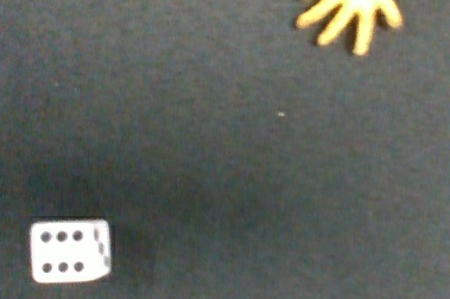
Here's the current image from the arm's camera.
**With an aperture of 0.01 m, is the gripper too narrow for the white die? Answer yes or no.**
Yes

**Determine whether the white die must move left or right to become horizontally centred in the image.**
Right

